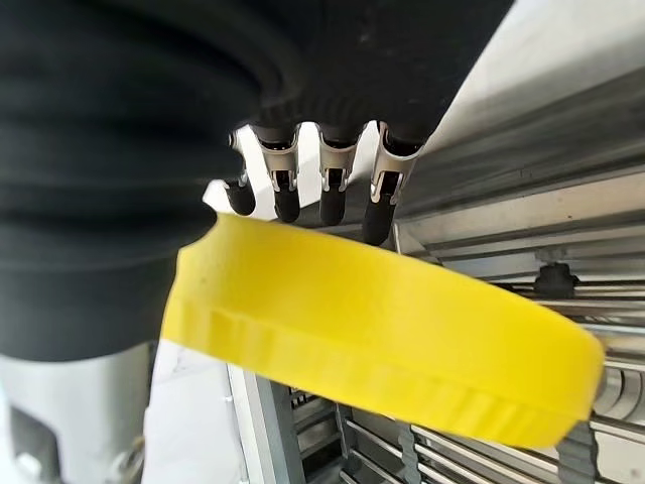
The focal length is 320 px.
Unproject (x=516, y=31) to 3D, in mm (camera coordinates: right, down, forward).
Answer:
(75, -81, 113)

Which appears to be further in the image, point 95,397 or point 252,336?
point 252,336

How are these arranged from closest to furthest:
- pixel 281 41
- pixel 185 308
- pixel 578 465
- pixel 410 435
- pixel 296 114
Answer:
pixel 281 41
pixel 296 114
pixel 185 308
pixel 578 465
pixel 410 435

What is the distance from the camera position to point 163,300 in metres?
0.068

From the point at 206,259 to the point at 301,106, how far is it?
0.196 feet

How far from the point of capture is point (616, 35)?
0.100 m

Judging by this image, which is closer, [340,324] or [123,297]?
[123,297]

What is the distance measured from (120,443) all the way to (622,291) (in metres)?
0.186

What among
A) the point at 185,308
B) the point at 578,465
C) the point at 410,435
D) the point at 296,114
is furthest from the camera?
the point at 410,435

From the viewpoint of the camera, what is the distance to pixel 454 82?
0.245 feet

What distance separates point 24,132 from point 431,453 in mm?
303

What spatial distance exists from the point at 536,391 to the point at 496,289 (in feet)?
0.124

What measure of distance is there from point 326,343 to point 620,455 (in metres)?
0.153

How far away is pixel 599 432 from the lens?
0.145 m

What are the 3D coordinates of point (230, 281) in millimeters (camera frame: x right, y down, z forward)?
(-26, 8, 108)

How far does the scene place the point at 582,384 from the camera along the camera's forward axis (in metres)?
0.113

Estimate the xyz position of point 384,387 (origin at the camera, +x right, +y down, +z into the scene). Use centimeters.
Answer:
(2.5, 4.2, 10.5)

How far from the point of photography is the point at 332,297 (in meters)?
0.104

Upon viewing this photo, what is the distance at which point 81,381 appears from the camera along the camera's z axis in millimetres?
61

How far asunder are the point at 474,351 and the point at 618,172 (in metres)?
0.095

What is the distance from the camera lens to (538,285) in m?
0.154

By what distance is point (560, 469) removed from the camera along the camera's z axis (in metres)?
0.165

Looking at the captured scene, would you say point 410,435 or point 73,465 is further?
point 410,435
